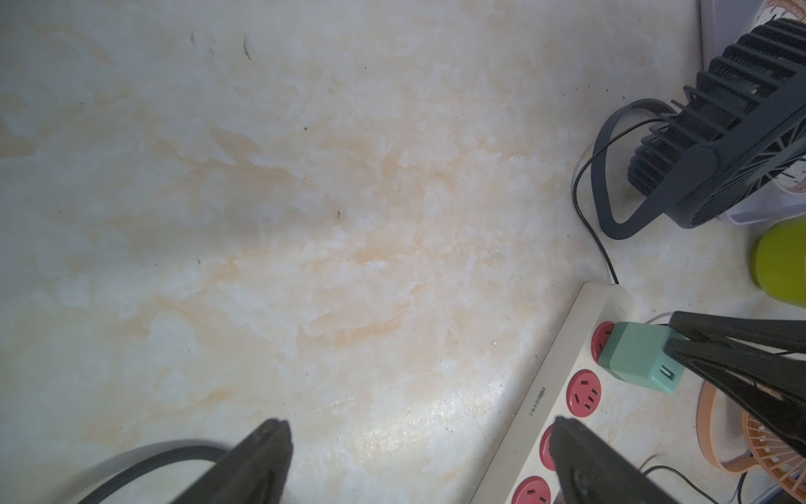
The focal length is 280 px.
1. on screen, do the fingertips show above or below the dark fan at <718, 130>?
below
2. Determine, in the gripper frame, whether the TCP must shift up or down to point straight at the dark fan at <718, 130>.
up
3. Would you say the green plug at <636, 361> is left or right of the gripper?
right
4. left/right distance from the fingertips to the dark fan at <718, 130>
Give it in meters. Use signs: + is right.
0.202
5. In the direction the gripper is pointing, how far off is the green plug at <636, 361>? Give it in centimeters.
9.3
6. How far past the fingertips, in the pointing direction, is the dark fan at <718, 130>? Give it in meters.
0.139
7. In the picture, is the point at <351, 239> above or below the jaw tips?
above
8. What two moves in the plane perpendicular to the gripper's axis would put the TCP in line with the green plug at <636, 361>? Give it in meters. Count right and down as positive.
0.167, 0.066
